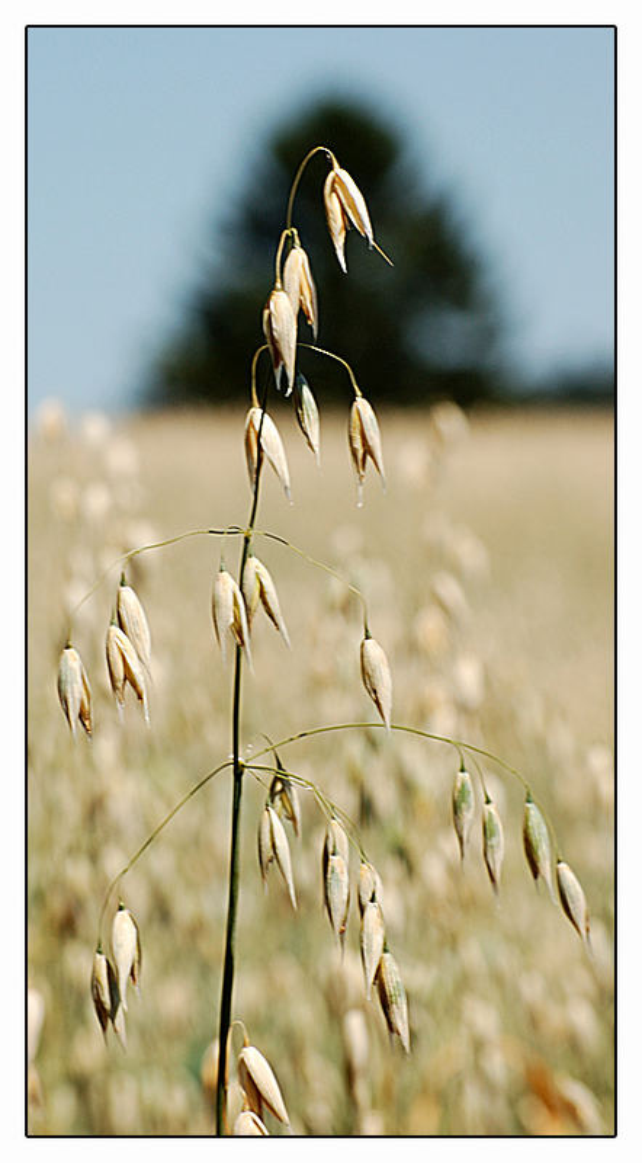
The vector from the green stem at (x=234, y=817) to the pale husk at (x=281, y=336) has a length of 10 centimetres.
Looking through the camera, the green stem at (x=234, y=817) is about 35 centimetres away.
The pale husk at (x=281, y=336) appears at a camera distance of 34 centimetres.
